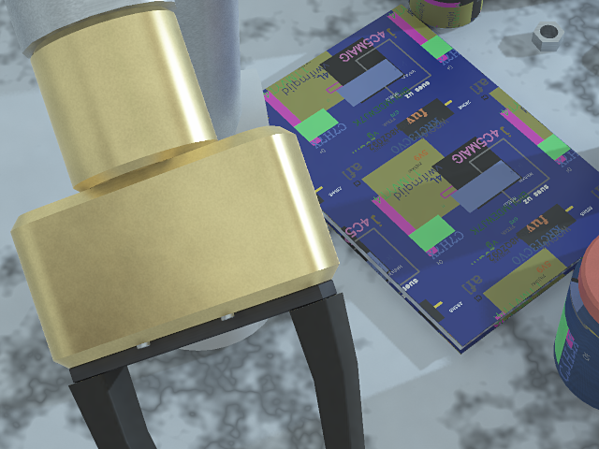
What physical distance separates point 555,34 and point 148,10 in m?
0.580

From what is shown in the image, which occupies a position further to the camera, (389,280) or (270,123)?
(270,123)

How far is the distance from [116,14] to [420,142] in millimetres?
492

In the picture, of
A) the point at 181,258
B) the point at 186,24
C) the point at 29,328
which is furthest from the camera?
the point at 29,328

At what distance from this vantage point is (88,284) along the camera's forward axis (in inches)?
21.81

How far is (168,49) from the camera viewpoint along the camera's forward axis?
554 mm

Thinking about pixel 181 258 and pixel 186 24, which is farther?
pixel 186 24

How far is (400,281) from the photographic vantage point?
3.127 feet

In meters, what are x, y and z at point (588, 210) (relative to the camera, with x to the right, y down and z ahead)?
(0.186, -0.009, 0.984)

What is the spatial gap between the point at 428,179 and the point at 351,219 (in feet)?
0.198

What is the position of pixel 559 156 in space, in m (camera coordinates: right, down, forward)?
(0.172, -0.045, 1.010)

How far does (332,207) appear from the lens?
3.234ft

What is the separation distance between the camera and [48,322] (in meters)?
0.561

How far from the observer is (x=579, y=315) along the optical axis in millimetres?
860

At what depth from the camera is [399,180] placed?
998mm

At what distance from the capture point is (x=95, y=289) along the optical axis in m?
0.553

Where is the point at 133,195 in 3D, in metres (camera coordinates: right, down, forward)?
(-0.060, -0.011, 0.548)

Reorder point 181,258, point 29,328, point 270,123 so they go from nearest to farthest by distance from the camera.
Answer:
point 181,258 < point 29,328 < point 270,123

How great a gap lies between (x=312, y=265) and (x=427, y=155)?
48.2 centimetres

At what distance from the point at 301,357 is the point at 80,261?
39.3cm

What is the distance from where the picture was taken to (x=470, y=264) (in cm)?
96.0
